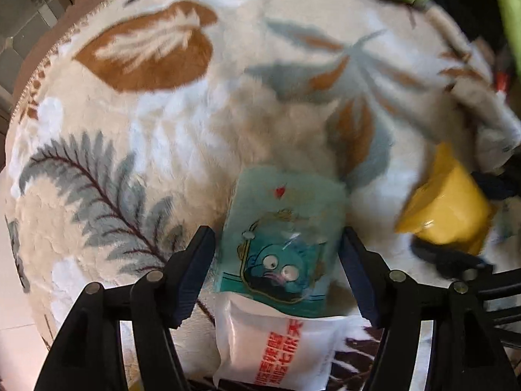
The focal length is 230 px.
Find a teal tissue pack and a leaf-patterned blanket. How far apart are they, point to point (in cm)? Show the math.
Teal tissue pack: at (283, 238), depth ≈ 10.4 cm
Leaf-patterned blanket: at (173, 125), depth ≈ 13.7 cm
Gap across the image ≈ 9.1 cm
Depth gap = 13.7 - 10.4 = 3.3 cm
Total distance = √(gap across the image² + depth gap²) = √(9.1² + 3.3²) = 9.7 cm
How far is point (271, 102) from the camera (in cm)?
14.6
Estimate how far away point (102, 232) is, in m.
0.116
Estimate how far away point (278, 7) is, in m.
0.182
